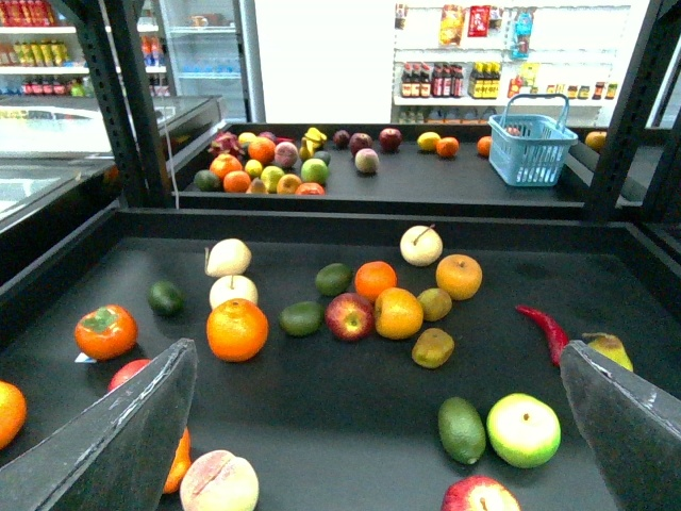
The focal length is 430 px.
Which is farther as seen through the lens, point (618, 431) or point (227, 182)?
point (227, 182)

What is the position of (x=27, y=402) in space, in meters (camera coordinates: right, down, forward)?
(-0.461, 0.209, 0.618)

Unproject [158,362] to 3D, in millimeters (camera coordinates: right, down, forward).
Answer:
(-37, 20, 84)

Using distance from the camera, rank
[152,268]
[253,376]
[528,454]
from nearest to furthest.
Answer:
[528,454] < [253,376] < [152,268]

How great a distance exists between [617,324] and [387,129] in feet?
3.876

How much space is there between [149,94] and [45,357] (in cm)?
58.4

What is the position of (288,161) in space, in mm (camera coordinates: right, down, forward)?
(-181, -349, 1486)

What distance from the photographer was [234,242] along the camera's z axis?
0.880 metres

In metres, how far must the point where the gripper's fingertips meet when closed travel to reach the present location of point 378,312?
0.614

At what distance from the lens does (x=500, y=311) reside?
0.774 metres

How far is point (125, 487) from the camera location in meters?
0.073

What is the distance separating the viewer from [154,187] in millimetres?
1027

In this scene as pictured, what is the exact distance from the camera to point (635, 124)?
2.830ft

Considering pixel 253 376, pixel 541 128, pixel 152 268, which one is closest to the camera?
pixel 253 376

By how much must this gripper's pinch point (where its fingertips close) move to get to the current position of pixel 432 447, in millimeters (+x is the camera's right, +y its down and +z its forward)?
(111, 218, 442)

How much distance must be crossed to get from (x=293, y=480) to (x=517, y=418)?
282 mm

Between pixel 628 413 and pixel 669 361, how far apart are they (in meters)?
0.759

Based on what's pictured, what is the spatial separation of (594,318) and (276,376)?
56.9 centimetres

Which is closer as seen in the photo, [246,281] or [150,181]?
[246,281]

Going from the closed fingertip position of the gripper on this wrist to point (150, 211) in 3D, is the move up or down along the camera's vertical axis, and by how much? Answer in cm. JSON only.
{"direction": "up", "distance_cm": 14.3}

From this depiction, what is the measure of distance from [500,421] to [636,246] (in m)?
0.585

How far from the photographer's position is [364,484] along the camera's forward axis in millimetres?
504

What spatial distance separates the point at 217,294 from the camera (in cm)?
74.8

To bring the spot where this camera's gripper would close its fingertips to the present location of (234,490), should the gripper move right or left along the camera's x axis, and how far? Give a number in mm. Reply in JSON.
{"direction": "left", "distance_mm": 120}

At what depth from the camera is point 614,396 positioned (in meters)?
0.082

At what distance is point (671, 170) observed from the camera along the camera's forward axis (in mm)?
917

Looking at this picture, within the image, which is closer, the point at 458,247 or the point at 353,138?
the point at 458,247
